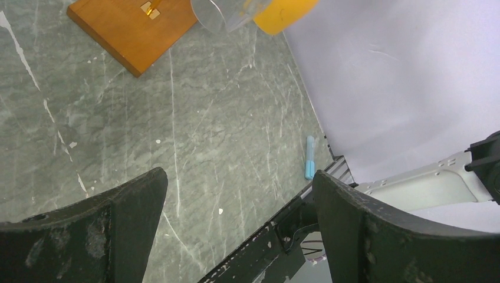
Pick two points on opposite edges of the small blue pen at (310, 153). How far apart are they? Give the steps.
Physical size ~ 12.0 cm
Edges: (310, 135), (310, 180)
Size in pixels = 180 - 135 = 45 px
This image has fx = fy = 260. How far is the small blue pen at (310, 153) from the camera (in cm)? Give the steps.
Distance from the camera = focal length * physical size / size in pixels = 260 * 12.0 / 45 = 69.3 cm
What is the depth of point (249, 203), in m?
0.488
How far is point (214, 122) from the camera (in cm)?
47.8
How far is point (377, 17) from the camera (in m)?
0.609
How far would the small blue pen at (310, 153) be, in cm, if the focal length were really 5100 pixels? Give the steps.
Distance from the camera = focal length * physical size / size in pixels = 5100 * 12.0 / 45 = 1360.0 cm
